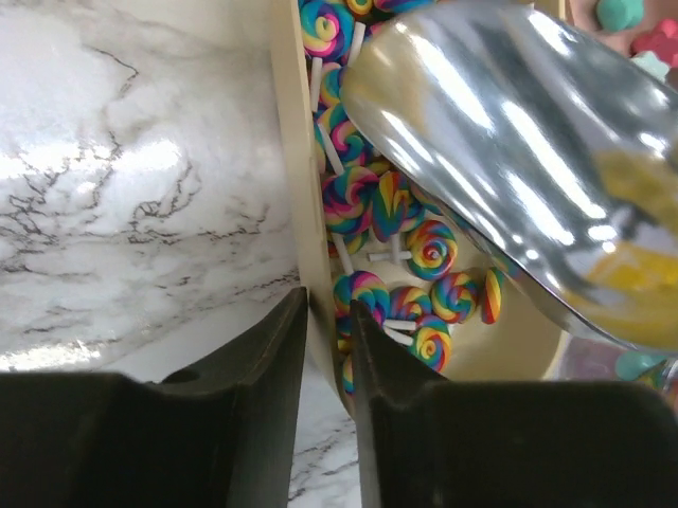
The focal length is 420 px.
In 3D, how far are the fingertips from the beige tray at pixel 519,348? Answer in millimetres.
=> 92 millimetres
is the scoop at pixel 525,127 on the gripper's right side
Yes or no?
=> yes
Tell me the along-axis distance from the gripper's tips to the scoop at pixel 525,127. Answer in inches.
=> 0.4 inches
